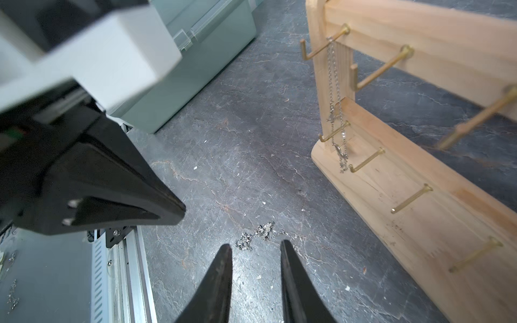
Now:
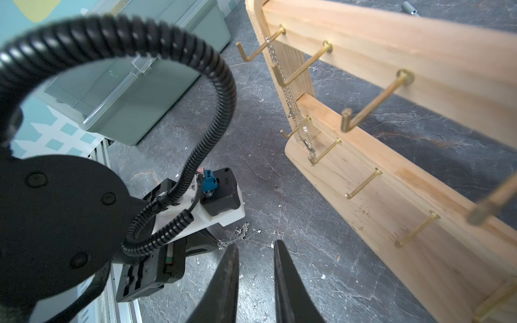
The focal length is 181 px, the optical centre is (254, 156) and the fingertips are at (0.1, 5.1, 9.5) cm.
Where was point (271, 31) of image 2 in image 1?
[329, 30]
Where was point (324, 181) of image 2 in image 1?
[354, 189]
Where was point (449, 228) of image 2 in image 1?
[510, 258]
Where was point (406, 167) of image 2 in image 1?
[465, 187]
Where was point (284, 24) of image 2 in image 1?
[350, 24]
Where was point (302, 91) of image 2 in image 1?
[343, 95]
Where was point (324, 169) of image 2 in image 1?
[354, 178]
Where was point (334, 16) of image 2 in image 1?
[423, 19]
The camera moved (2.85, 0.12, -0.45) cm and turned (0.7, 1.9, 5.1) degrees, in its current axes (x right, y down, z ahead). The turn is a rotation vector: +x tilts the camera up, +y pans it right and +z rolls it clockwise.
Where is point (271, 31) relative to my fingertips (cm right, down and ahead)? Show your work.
Match in image 1: (329, 30)
Lens distortion: small
With the camera's turn undone = (329, 30) rotated by (-0.7, -1.9, -5.1) degrees = (310, 29)
Shift in x = 310 - 271 = 39 px
Pixels from centre = 310 - 254 = 56 px
Depth = (focal length × move right - pixels from centre × move ahead) / shift = (181 × 2.85 - 56 × (-0.45)) / 39 = (515.85 - (-25.2)) / 39 = 541.05 / 39 = 13.9 cm
Right of the camera ≈ 1.4 cm
Down from the camera ≈ -8.9 cm
From the fingertips = (right, down, depth) - fingertips = (1.4, -8.9, 13.9) - (0.1, 5.1, 9.5) = (1.3, -14.0, 4.4) cm
Is that point where the fingertips would close? no
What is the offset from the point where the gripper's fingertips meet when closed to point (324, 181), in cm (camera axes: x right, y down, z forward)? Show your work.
Match in image 1: (354, 189)
Lens distortion: small
With the camera's turn undone = (354, 189) rotated by (-0.7, -1.9, -5.1) degrees = (349, 182)
Shift in x = 349 - 324 = 25 px
Pixels from centre = 349 - 254 = 95 px
Depth = (focal length × move right - pixels from centre × move ahead) / shift = (181 × 2.85 - 95 × (-0.45)) / 25 = (515.85 - (-42.75)) / 25 = 558.6 / 25 = 22.3 cm
Right of the camera ≈ 8.8 cm
Down from the camera ≈ 2.8 cm
From the fingertips = (right, down, depth) - fingertips = (8.8, 2.8, 22.3) - (0.1, 5.1, 9.5) = (8.7, -2.3, 12.8) cm
Is that point where the fingertips would close? no
